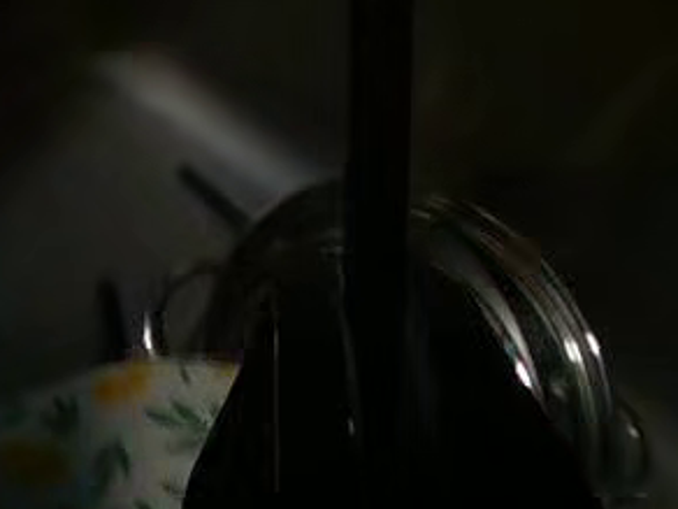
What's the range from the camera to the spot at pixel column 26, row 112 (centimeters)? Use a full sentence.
The depth of the spot at pixel column 26, row 112 is 37.8 cm.
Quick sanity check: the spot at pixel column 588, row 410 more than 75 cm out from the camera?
no
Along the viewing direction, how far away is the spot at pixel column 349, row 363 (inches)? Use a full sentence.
The distance from the camera to the spot at pixel column 349, row 363 is 3.1 in.
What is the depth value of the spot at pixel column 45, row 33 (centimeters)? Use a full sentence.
The distance between the lens and the spot at pixel column 45, row 33 is 37.8 cm.
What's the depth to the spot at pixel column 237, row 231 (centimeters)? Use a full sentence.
The depth of the spot at pixel column 237, row 231 is 40.9 cm.
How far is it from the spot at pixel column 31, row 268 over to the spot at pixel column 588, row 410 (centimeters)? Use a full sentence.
Taking depth into account, the spot at pixel column 31, row 268 and the spot at pixel column 588, row 410 are 21.7 cm apart.
